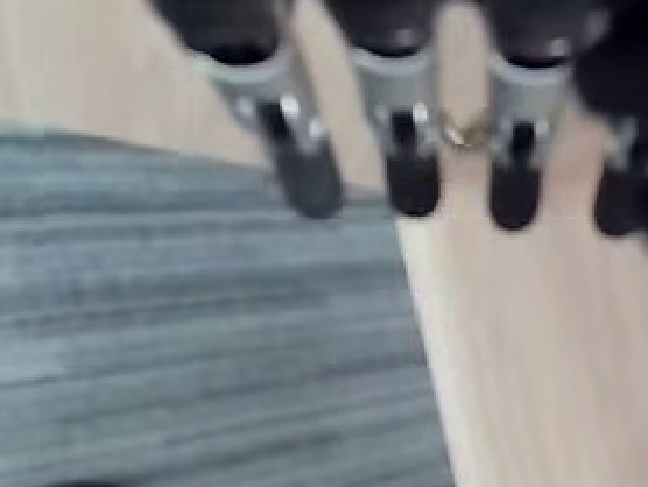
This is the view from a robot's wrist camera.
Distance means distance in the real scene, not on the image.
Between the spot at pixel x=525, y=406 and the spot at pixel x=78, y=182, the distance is 39.6 cm.
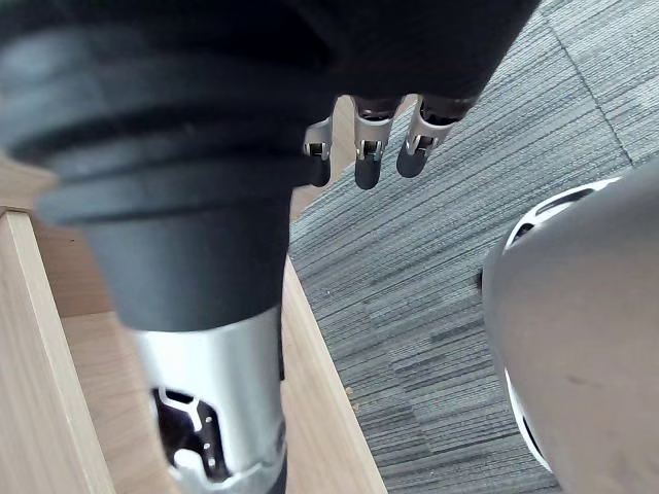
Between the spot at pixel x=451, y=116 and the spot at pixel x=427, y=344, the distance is 52.4 cm.
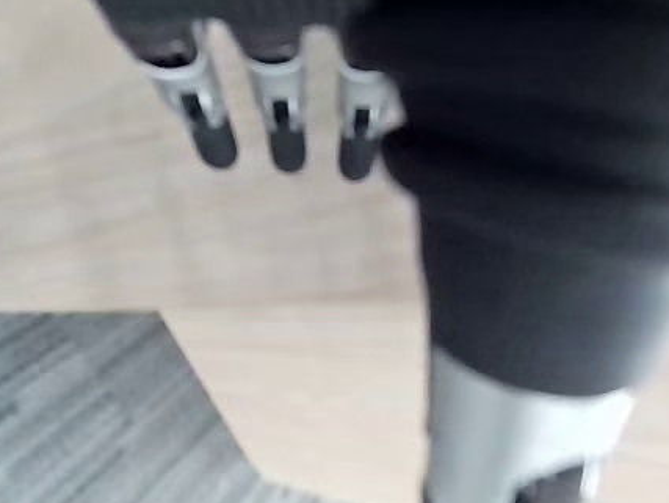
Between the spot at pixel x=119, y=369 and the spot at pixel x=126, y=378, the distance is 1.6 cm.
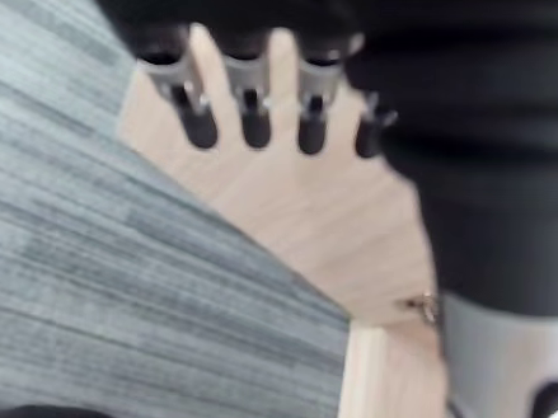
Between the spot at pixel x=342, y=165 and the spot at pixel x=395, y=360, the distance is 32.9 cm.
